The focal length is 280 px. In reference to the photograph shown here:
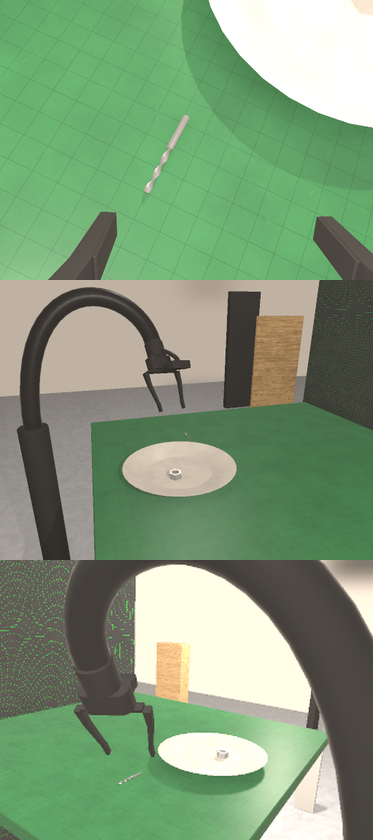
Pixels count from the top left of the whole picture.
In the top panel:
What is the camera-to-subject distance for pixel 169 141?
206mm

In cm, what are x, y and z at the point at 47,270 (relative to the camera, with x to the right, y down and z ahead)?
(-8.8, 8.2, 17.5)

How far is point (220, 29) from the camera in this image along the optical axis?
238 mm

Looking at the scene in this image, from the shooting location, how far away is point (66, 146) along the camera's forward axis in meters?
0.197

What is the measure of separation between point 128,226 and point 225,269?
0.071 metres

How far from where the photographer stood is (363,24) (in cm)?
25.0

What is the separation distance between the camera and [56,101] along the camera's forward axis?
20.5 cm

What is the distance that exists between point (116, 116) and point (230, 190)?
9.9 cm

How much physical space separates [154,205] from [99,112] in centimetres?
7.9

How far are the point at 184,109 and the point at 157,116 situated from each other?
0.022m

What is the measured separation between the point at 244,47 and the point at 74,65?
13.1 cm

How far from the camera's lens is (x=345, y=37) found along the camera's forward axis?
0.244 metres

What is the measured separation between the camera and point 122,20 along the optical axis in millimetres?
230

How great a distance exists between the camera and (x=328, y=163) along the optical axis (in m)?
0.215

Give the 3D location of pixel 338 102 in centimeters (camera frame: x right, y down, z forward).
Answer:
(11.2, -2.8, 21.0)

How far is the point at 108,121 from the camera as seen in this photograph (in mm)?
205

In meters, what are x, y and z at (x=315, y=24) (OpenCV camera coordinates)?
(0.111, -0.100, 0.245)

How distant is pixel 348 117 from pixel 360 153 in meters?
0.037

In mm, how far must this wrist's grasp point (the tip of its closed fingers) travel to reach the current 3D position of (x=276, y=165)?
110
